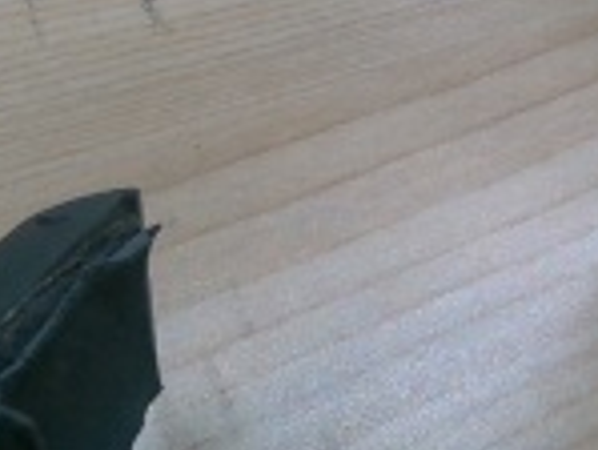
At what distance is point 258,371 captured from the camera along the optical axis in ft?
0.453

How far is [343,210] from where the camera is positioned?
152 mm

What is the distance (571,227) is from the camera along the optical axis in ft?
0.498

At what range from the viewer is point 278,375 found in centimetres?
13.8

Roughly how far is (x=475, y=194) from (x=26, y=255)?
9.1cm

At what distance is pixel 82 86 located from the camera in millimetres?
163

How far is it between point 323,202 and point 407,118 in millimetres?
24

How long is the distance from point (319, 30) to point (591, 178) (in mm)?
60

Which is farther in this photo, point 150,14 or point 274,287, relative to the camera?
point 150,14

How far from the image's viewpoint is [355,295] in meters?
0.145

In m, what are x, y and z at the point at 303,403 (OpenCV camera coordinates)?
(0.001, 0.027, 0.136)

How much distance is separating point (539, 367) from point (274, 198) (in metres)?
0.053

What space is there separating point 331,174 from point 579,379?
0.055 metres

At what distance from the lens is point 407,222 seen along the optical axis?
15.1cm

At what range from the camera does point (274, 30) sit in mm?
171

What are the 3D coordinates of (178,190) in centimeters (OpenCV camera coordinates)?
(-2.0, -0.6, 15.3)

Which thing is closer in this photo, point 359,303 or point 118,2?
point 359,303

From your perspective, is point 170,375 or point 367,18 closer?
point 170,375

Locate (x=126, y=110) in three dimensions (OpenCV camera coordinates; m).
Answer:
(-0.030, -0.021, 0.161)

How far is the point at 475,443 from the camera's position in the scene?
0.133m
